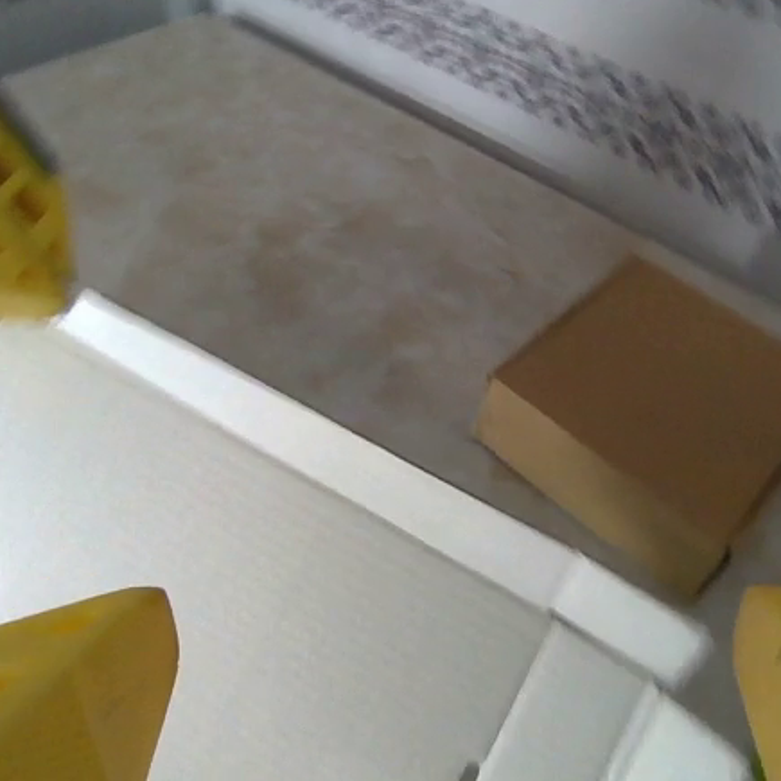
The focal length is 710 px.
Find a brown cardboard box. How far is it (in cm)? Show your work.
Position in the image: (650, 412)
Edge pixels: (542, 332), (767, 490)
Size in the image = √((767 − 542)² + (490 − 332)²) = 275 px
Actual size ≈ 14.5 cm
Distance = focal length × actual size / size in the image = 710 × 14.5 / 275 = 37.4 cm
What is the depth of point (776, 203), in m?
0.512
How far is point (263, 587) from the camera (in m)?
0.204
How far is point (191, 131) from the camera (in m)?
0.615
